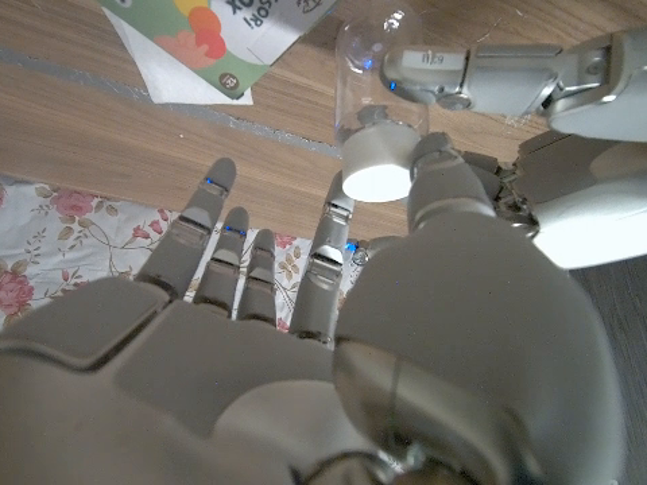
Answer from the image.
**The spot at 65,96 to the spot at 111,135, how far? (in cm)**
5.8 centimetres.

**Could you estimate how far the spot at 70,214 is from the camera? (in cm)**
45.7 centimetres.

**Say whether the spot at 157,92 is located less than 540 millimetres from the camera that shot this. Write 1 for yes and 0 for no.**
1

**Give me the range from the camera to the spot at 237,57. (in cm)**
15.8 centimetres.

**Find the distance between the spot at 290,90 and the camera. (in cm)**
29.9 centimetres.

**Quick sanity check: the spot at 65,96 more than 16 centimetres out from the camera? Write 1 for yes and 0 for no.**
1

